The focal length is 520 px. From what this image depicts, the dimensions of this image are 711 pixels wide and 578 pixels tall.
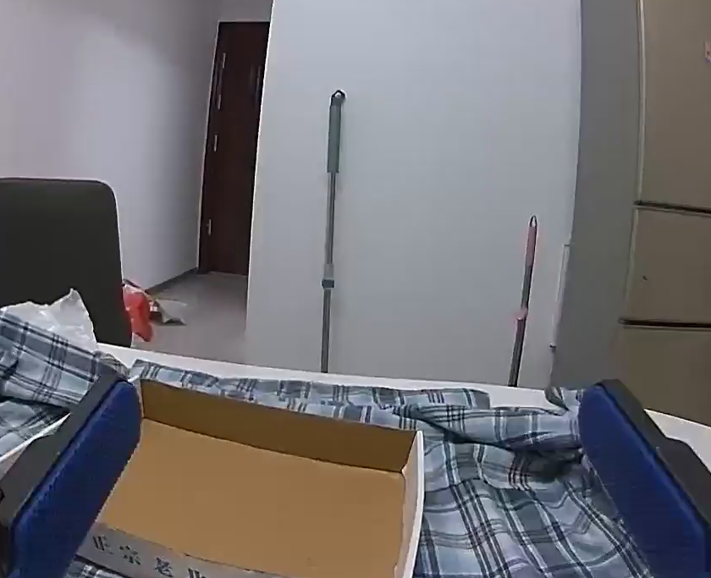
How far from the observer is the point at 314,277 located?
153.6 centimetres

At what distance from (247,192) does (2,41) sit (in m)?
2.59

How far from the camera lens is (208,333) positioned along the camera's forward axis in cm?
295.1

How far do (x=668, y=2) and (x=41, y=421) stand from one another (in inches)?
49.76

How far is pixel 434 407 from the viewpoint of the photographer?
46.0cm

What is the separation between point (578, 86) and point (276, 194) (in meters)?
0.96

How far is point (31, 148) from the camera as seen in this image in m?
2.02

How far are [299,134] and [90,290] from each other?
0.74 meters

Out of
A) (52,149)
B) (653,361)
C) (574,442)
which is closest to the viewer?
(574,442)

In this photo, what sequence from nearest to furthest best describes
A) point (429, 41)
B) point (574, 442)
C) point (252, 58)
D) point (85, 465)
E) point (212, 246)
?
point (85, 465)
point (574, 442)
point (429, 41)
point (252, 58)
point (212, 246)

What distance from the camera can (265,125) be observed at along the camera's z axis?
1473 mm

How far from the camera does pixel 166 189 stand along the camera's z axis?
3.56 metres

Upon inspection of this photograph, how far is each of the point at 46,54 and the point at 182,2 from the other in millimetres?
1618

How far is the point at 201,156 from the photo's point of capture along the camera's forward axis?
413.6 centimetres

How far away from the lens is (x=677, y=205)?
3.045 feet

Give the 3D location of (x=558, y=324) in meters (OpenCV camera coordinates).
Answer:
(0.609, 0.117, 1.488)

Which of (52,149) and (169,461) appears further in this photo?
(52,149)

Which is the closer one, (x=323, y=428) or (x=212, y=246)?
(x=323, y=428)

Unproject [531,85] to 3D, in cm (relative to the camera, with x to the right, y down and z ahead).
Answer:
(51.5, -58.1, 137.0)

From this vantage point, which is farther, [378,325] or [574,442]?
[378,325]

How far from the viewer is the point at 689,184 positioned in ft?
3.00

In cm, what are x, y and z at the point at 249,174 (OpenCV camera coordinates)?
(-87.1, -92.4, 412.2)

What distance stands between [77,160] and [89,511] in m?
2.83
